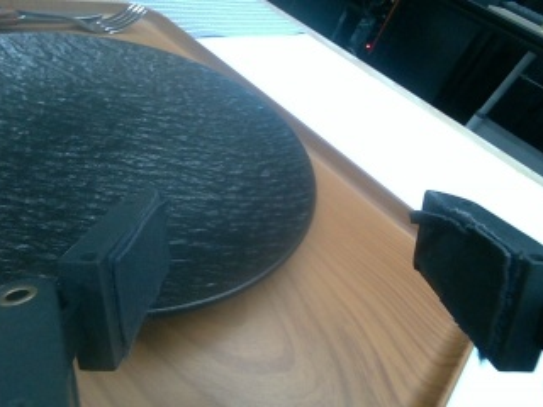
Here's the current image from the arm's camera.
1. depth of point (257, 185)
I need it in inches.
7.8 inches from the camera.
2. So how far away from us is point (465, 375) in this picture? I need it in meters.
I'd say 0.180 meters.
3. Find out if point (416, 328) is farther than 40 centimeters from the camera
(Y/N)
N.
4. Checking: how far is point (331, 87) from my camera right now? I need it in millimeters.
Depth: 389 millimeters.
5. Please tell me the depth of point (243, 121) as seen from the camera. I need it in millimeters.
Somewhere near 237 millimeters.
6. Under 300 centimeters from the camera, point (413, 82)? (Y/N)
Y.
